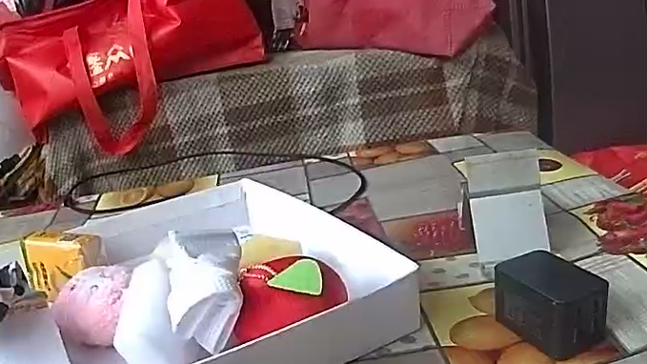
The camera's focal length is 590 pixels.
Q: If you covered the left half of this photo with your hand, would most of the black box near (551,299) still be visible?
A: yes
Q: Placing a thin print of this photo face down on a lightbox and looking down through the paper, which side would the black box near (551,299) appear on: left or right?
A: left
